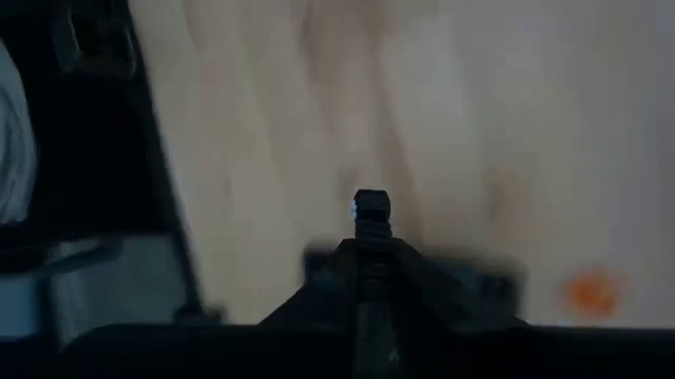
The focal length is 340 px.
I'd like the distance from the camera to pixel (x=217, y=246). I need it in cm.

Around 28.7 cm.

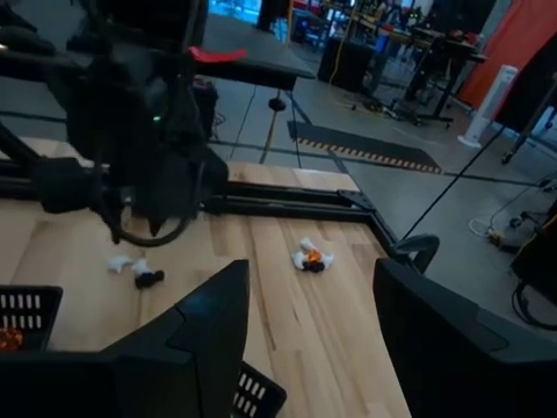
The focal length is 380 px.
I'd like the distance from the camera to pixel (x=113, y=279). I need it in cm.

Around 45.4 cm.

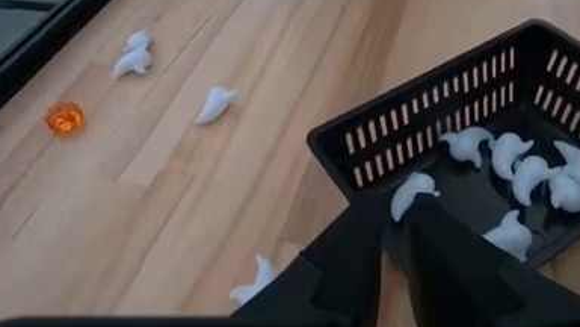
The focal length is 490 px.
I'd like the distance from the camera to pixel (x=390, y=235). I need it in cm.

Around 24.6 cm.

